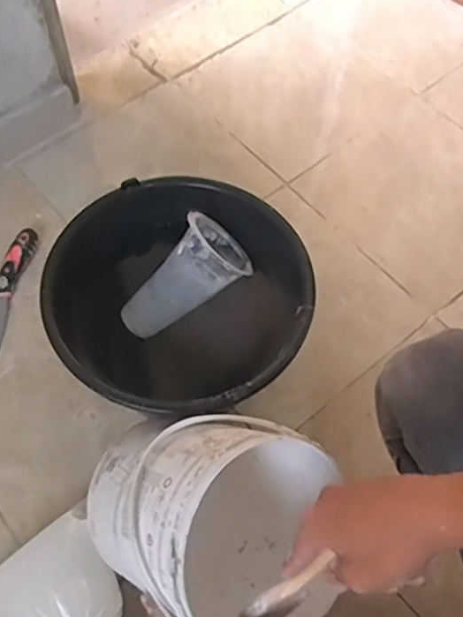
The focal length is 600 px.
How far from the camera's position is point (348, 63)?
1.043 m

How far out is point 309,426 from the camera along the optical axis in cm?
72.9

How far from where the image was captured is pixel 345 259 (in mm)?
855

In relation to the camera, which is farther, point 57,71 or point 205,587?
point 57,71

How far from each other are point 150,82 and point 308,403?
0.602 metres

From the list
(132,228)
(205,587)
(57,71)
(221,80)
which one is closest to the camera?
(205,587)

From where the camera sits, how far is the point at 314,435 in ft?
2.379

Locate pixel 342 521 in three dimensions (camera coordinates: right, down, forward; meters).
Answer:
(0.071, 0.136, 0.377)

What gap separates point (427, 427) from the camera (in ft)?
1.569

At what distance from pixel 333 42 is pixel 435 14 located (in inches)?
7.72

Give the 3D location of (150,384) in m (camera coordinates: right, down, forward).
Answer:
(-0.093, 0.088, 0.683)

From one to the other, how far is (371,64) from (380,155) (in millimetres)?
194

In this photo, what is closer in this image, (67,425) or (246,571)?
(246,571)

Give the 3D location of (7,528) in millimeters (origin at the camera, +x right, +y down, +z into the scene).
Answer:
(-259, 254, 672)

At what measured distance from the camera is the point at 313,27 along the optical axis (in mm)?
1081

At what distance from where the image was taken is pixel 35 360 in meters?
0.766

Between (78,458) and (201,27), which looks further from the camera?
(201,27)

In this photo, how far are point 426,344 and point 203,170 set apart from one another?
1.757ft

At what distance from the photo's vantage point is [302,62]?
1043 mm

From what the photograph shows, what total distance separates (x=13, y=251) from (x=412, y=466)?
0.592 m

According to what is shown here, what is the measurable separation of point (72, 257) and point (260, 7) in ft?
2.319

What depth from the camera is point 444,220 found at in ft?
2.938

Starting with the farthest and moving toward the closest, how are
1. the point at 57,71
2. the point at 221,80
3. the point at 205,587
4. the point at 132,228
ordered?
the point at 221,80 → the point at 57,71 → the point at 132,228 → the point at 205,587
